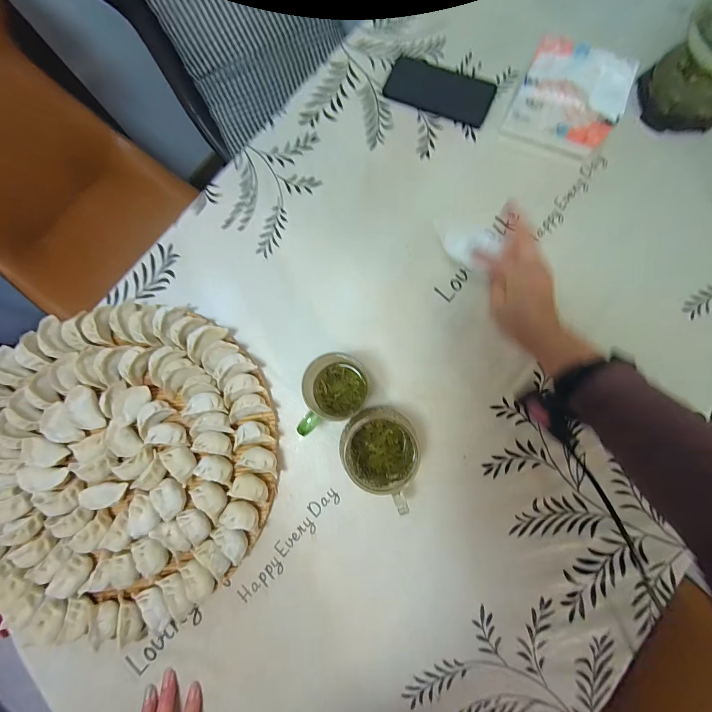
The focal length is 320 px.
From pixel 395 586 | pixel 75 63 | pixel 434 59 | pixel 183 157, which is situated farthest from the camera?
pixel 183 157

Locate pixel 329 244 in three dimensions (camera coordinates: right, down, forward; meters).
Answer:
(-0.038, -0.160, 0.460)

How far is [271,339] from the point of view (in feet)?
1.465

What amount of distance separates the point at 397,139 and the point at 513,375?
38.7 centimetres

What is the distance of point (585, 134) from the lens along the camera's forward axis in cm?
44.1

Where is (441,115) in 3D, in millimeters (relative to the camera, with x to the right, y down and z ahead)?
(131, -367, 490)

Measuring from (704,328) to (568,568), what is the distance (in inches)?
14.83

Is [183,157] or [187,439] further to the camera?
[183,157]

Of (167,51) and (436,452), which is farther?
(167,51)

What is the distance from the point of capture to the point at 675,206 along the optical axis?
476 millimetres

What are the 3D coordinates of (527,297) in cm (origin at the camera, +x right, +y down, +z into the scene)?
(18.0, -6.1, 33.7)

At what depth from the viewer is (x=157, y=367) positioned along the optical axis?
0.410 meters

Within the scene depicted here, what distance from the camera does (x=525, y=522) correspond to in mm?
398

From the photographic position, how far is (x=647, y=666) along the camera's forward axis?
42.7 centimetres

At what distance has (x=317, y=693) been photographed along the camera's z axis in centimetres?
38.2

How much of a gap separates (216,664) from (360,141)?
728 millimetres

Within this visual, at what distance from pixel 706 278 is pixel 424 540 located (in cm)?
53.4

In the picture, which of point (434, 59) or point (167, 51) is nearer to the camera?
point (434, 59)

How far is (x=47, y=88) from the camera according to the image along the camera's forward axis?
712 millimetres

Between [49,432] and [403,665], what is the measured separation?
51.8 centimetres

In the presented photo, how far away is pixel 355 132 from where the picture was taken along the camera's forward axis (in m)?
0.489

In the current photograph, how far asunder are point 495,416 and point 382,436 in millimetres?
152

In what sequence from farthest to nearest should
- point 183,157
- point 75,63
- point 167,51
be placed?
point 183,157, point 75,63, point 167,51
